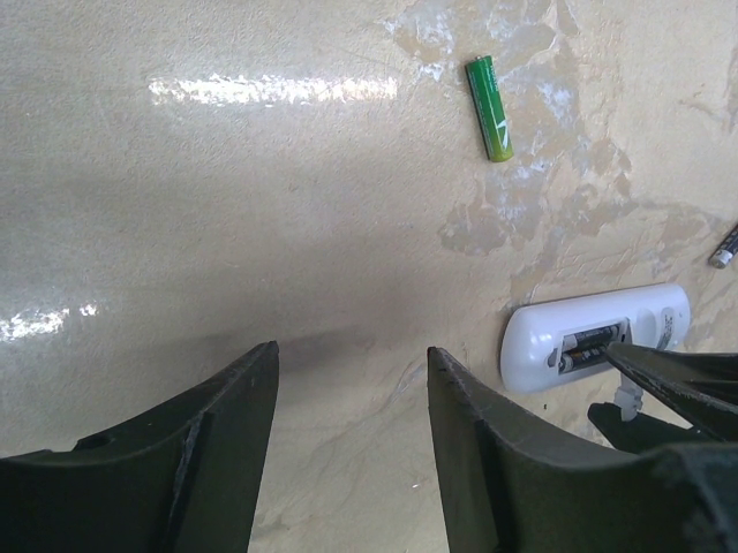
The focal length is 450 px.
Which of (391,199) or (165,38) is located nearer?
(165,38)

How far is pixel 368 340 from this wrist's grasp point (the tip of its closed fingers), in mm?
48

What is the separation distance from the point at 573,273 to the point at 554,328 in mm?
41

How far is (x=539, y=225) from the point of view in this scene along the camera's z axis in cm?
22.4

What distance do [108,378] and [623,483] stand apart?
0.162m

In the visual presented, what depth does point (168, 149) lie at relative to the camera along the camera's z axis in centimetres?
14.6

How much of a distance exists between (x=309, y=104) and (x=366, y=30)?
0.035 meters

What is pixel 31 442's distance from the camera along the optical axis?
0.147 m

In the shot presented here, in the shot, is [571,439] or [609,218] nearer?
[571,439]

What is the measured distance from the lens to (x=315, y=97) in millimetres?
162

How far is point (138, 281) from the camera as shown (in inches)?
5.93

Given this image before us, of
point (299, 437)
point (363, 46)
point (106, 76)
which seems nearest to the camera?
point (106, 76)

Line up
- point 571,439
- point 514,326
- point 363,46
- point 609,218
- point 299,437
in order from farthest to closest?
point 609,218, point 514,326, point 299,437, point 363,46, point 571,439

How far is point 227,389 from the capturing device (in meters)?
0.101

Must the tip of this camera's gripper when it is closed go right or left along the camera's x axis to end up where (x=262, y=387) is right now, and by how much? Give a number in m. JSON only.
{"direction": "left", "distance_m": 0.024}

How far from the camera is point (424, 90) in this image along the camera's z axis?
0.592 ft

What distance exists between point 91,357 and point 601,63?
0.254 metres

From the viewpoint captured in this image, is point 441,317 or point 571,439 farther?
point 441,317

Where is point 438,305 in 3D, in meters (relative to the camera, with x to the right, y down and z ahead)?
(0.029, 0.012, 0.208)

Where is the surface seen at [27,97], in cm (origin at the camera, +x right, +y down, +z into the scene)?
(-10.0, -5.2, 12.7)

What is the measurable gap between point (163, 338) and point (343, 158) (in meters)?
0.093

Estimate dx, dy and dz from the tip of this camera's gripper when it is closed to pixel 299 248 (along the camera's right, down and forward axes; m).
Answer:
(-0.021, -0.037, 0.024)

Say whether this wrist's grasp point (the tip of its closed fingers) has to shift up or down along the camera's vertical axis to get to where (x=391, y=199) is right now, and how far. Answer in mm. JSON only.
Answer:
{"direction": "up", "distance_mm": 57}

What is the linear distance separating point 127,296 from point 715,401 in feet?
0.678

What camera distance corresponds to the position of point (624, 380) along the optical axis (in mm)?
203

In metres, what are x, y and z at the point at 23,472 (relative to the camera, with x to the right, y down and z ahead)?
(-0.033, 0.018, 0.042)

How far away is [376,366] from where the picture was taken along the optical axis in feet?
0.658
